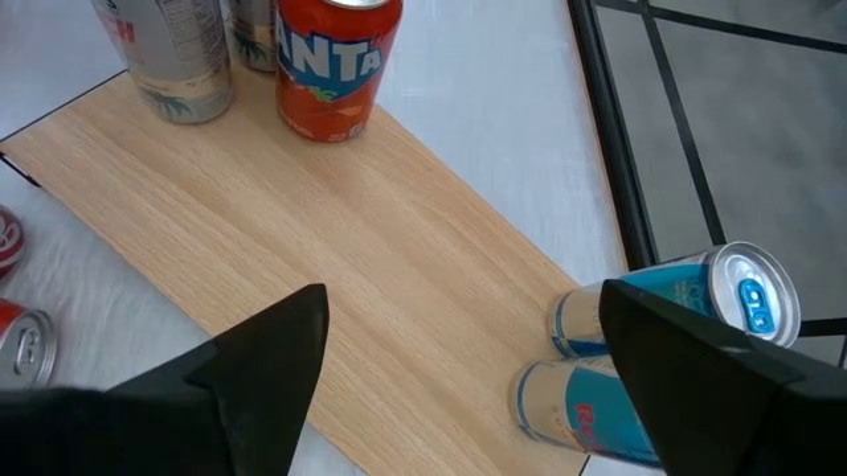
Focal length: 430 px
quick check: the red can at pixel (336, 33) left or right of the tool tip left
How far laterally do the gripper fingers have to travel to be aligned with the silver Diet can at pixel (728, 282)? right: 13.2 cm
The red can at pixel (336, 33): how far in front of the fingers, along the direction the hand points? about 13.5 cm
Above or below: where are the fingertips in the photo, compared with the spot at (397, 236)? below
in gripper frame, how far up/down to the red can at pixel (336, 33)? up: 7.5 cm
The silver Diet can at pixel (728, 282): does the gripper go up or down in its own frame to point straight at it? down
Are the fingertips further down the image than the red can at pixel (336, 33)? yes
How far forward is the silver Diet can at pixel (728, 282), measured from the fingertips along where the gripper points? about 8.4 cm
